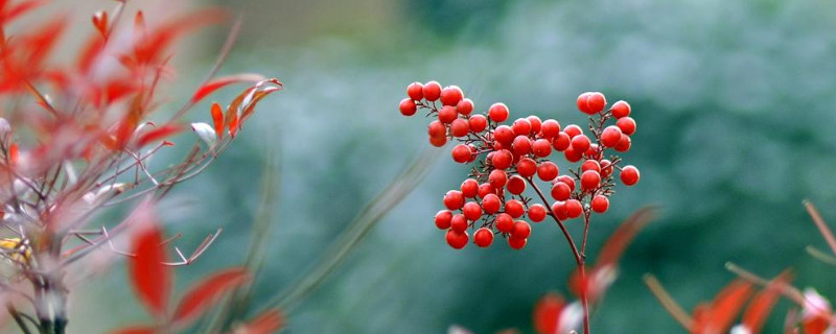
- ok so the red leaf at pixel <149, 264> and the bunch of berries at pixel <521, 163>, which one is further away from the camera in this shot
- The bunch of berries.
- So how long's the bunch of berries at pixel <521, 163>?
- ~0.107 metres.
- Check the length of the red leaf at pixel <149, 264>.
- ~0.034 metres.
